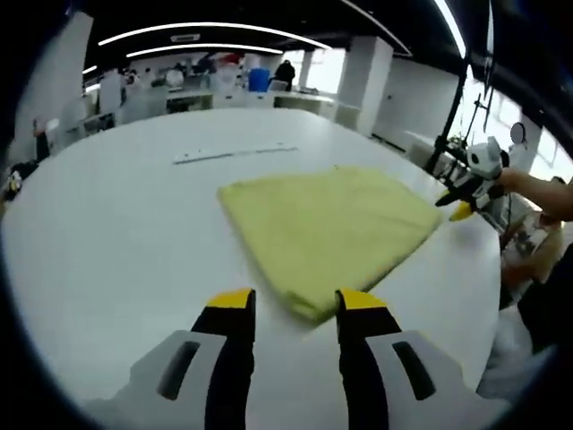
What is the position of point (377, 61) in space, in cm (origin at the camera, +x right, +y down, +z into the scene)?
(188.6, -340.3, 302.1)

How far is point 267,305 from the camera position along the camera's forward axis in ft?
0.480

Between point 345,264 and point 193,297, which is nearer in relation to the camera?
point 193,297

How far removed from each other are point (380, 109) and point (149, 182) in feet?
17.528

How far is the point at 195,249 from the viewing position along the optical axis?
175mm

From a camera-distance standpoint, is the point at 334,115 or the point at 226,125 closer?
the point at 226,125

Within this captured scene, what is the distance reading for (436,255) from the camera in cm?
22.7

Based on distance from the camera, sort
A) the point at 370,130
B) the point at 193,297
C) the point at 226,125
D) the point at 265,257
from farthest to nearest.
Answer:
the point at 370,130
the point at 226,125
the point at 265,257
the point at 193,297

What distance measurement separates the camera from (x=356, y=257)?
206 mm

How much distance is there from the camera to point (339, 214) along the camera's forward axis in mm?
262

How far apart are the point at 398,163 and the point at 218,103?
6.790 feet

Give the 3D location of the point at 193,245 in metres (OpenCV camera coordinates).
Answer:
(-0.106, 0.036, 0.179)

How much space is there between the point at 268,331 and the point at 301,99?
10.810 ft

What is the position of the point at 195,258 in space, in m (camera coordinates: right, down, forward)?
(-0.098, 0.047, 0.167)

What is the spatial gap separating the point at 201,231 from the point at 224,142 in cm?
29.8

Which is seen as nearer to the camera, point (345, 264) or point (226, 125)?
point (345, 264)

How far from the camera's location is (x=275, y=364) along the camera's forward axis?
106 mm

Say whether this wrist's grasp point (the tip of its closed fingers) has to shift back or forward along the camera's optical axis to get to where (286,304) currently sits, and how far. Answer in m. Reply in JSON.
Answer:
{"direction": "forward", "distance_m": 0.025}

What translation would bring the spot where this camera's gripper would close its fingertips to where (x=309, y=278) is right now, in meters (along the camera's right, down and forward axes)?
(0.017, 0.013, 0.048)

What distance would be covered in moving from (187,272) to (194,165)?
0.231 m

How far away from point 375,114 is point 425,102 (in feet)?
4.530

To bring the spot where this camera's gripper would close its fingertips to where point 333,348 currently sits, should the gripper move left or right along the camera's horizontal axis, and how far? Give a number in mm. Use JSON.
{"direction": "right", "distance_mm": 34}

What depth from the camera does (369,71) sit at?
124.51 inches

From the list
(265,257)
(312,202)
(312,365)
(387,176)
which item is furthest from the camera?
(387,176)

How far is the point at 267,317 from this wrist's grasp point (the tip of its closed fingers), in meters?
0.043

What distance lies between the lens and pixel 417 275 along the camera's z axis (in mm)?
194

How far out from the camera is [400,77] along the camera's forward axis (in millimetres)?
3386
